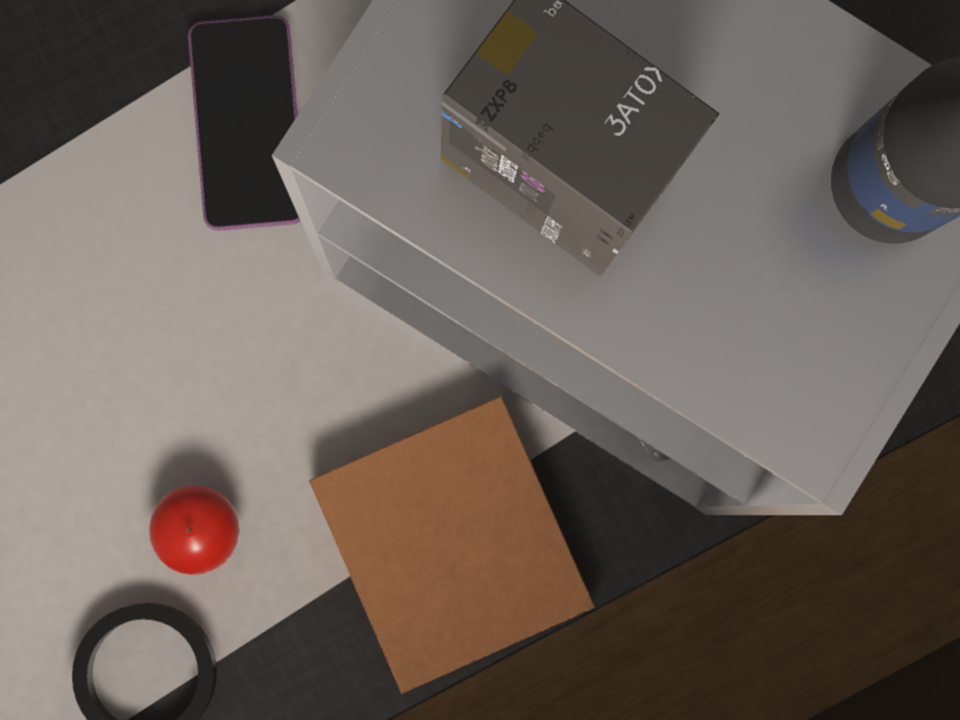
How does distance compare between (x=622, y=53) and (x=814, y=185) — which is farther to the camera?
(x=814, y=185)

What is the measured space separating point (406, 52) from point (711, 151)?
0.154 m

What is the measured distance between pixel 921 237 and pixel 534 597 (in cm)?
50.6

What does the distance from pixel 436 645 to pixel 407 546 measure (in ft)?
0.230

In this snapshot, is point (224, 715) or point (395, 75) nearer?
point (395, 75)

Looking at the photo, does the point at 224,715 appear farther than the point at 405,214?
Yes

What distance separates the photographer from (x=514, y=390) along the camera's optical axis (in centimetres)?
144.8

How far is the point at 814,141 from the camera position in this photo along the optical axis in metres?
0.989

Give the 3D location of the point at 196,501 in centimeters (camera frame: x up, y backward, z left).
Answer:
(-9.6, -139.6, 19.2)

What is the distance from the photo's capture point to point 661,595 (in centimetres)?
213.4

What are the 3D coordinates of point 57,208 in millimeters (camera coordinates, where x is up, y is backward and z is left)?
(107, -1460, 300)

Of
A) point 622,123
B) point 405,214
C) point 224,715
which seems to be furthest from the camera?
point 224,715

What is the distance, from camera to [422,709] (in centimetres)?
211.9

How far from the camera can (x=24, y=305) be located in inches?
57.27

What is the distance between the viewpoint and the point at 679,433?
47.75 inches

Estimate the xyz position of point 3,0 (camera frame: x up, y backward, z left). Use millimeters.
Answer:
(257, -1471, 341)

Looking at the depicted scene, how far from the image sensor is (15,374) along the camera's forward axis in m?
1.451

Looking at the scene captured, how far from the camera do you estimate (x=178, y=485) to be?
57.00 inches

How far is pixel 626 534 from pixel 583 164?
0.658 m

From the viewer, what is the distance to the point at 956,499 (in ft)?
7.050

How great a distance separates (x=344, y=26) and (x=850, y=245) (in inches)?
23.26

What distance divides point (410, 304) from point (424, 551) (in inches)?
6.93

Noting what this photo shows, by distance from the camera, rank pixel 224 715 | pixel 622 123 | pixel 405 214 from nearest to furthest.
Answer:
1. pixel 622 123
2. pixel 405 214
3. pixel 224 715
